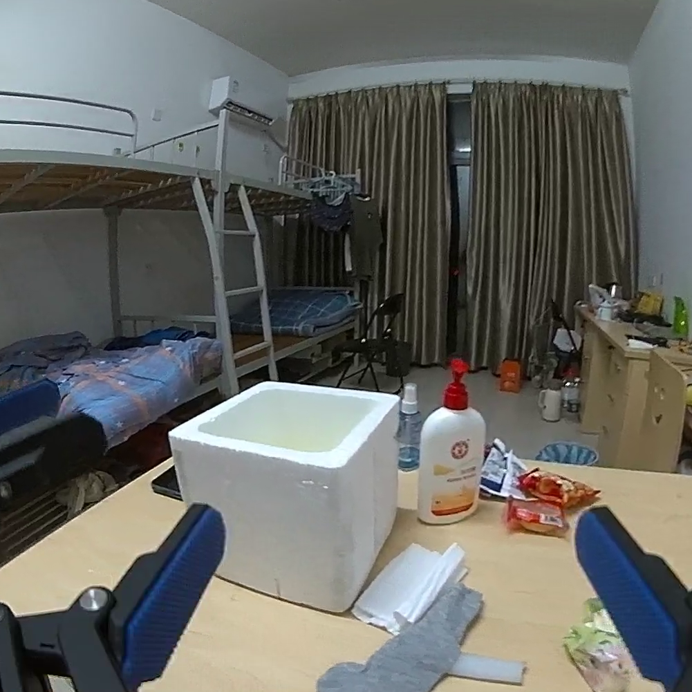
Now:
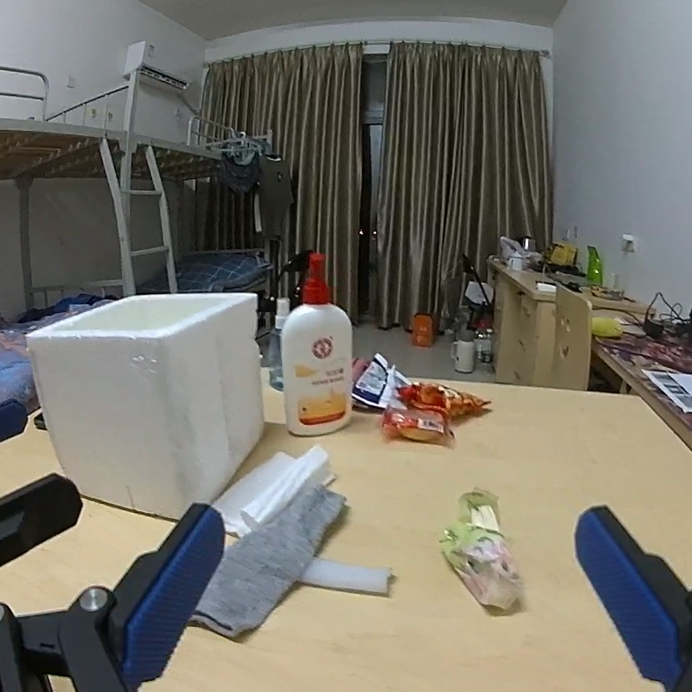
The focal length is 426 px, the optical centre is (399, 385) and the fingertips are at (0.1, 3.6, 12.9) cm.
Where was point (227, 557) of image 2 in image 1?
[385, 654]
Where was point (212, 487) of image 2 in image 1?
[360, 583]
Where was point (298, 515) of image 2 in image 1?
[445, 614]
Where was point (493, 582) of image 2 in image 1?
[608, 676]
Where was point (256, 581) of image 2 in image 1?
[411, 675]
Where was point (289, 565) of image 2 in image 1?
[440, 660]
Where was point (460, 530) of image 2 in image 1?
[583, 631]
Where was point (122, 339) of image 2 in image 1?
[289, 462]
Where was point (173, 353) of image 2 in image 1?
[344, 480]
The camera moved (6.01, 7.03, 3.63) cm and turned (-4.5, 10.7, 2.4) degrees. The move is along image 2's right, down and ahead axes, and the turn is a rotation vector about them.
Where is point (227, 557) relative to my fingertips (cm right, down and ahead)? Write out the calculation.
Match in image 1: (385, 654)
Lens distortion: too large to triangulate
Depth ≈ 25.3 cm
Right of the camera ≈ -11.6 cm
Down from the camera ≈ 11.6 cm
Offset = (right, down, depth) - fingertips = (-11.6, 11.6, 25.3) - (0.1, 3.6, 12.9) = (-11.7, 8.0, 12.4) cm
Would closing now pinch that exact spot? no
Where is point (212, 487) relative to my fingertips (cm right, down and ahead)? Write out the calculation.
Match in image 1: (360, 583)
Lens distortion: too large to triangulate
Depth ≈ 32.4 cm
Right of the camera ≈ -15.6 cm
Down from the camera ≈ 8.5 cm
Offset = (right, down, depth) - fingertips = (-15.6, 8.5, 32.4) - (0.1, 3.6, 12.9) = (-15.7, 4.9, 19.5) cm
Would closing now pinch that exact spot? no
